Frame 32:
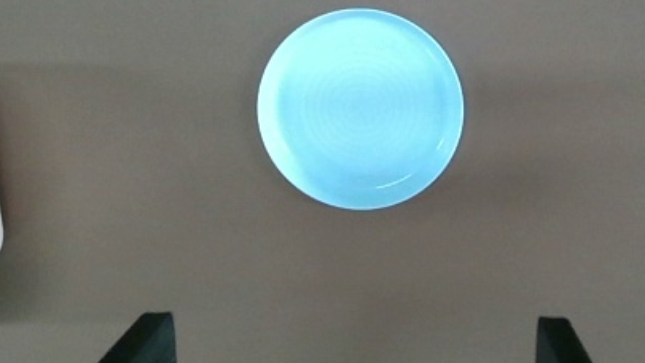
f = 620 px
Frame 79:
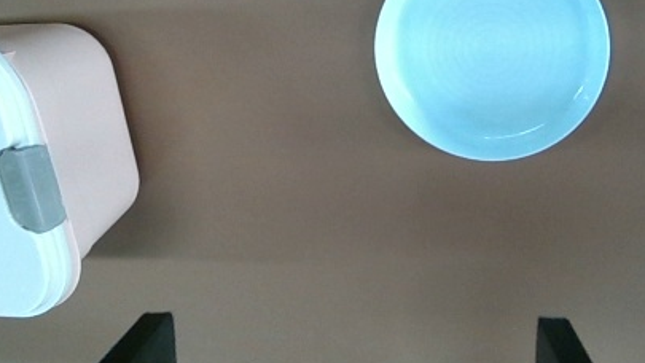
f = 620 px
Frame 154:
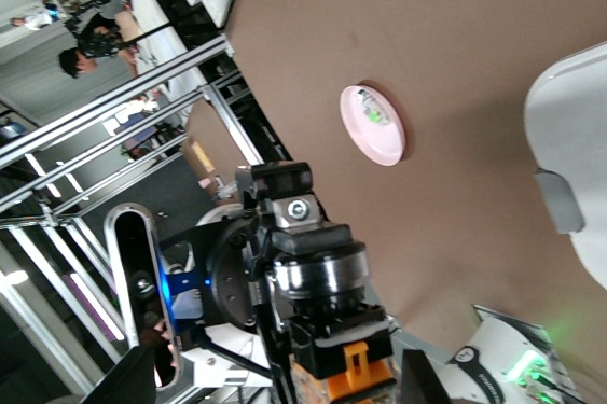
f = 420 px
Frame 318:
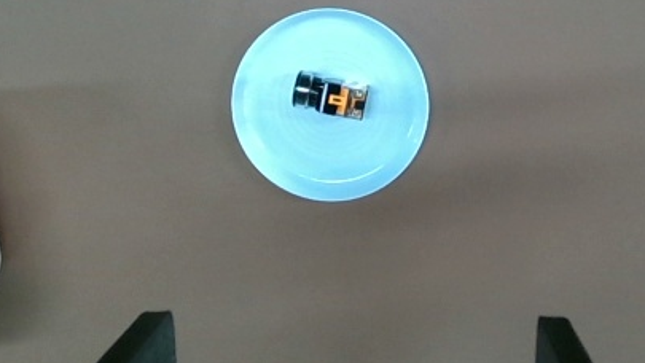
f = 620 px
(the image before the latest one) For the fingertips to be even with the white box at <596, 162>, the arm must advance 169mm.
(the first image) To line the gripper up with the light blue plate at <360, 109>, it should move 24mm to the left and 12mm up.
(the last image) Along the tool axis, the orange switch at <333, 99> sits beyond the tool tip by 404mm.
